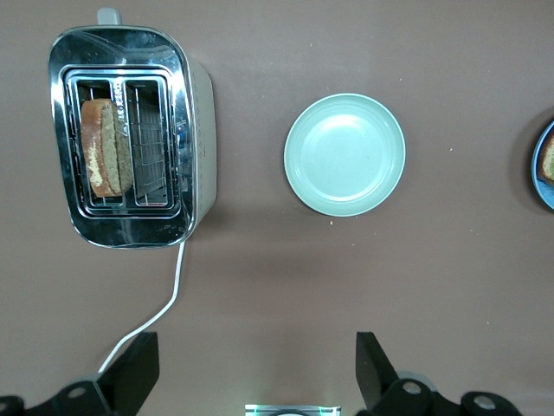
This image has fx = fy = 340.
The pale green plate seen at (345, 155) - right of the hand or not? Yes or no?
yes
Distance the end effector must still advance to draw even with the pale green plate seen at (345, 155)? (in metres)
0.411 metres forward.
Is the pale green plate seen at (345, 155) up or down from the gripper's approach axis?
Go up.
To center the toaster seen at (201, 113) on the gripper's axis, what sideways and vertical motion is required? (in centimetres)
It's 8.9 centimetres to the left and 16.3 centimetres up.
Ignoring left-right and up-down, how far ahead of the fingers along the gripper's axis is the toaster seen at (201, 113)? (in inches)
The toaster seen at (201, 113) is 10.7 inches ahead.
